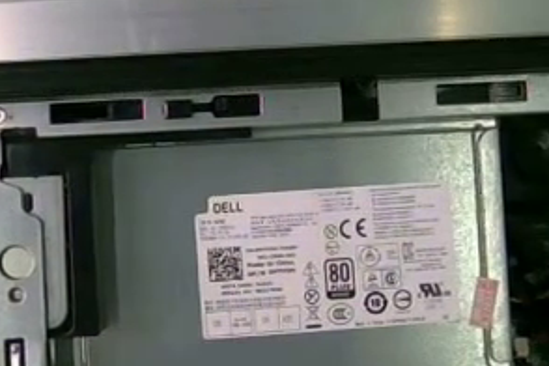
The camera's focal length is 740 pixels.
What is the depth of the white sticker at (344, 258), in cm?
22.3
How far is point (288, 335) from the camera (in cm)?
22.0
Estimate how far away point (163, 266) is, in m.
0.22
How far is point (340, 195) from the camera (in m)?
0.22
